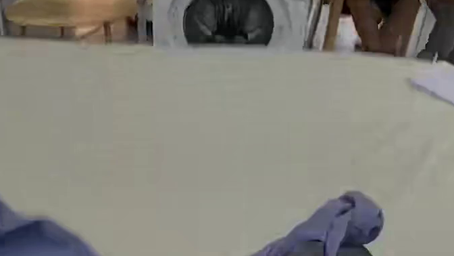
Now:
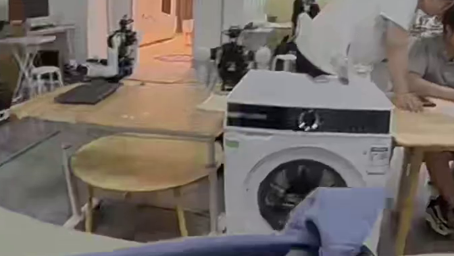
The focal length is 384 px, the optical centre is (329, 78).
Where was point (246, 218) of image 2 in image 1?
[172, 40]
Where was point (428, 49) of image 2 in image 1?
out of view
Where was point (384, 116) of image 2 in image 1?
out of view
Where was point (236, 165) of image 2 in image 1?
out of view
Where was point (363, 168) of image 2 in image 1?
out of view
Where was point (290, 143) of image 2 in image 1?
out of view
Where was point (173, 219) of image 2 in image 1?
hidden
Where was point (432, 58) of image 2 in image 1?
out of view
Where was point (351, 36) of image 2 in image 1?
out of view
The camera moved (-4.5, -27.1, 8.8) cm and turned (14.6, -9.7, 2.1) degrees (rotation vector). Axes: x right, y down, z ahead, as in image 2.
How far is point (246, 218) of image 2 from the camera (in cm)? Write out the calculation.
In image 1: (172, 40)
Lens distortion: too large to triangulate
Depth ≈ 136.4 cm
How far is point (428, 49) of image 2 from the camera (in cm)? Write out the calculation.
In image 1: out of view, so can't triangulate
Depth ≈ 210.3 cm
